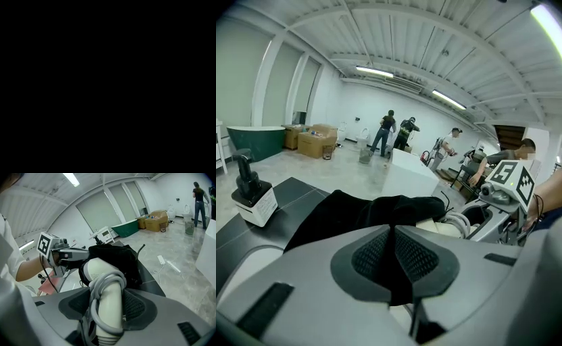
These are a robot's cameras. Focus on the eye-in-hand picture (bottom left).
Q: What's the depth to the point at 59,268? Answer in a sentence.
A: From the lens, the point at 59,268 is about 0.16 m away.
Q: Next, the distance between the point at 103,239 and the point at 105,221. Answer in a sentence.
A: As the crow flies, the point at 103,239 to the point at 105,221 is 1.02 m.
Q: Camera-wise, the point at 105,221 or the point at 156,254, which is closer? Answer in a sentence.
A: Measured from the camera, the closer of the point at 105,221 and the point at 156,254 is the point at 156,254.
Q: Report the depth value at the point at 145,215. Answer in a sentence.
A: The range from the camera to the point at 145,215 is 1.83 m.
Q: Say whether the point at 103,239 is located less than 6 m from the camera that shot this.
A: Yes.
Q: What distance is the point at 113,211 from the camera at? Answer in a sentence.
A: The depth of the point at 113,211 is 2.32 m.
